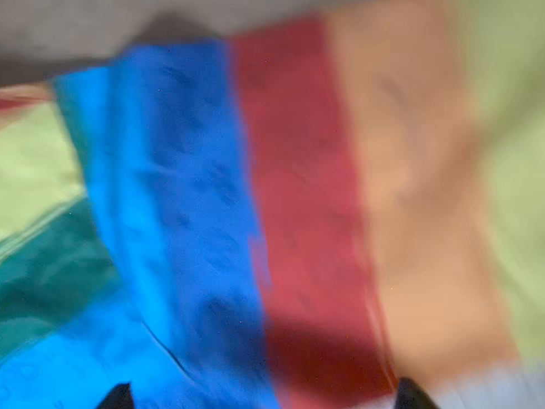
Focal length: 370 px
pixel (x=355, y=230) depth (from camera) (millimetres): 191
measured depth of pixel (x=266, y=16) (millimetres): 191
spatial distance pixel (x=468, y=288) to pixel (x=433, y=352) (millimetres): 34
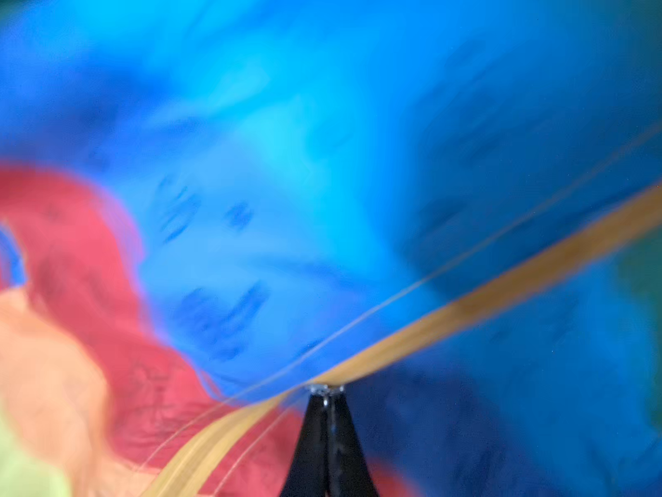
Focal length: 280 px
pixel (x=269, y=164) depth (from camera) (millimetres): 75
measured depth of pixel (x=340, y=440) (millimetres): 73
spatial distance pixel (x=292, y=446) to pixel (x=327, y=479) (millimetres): 72
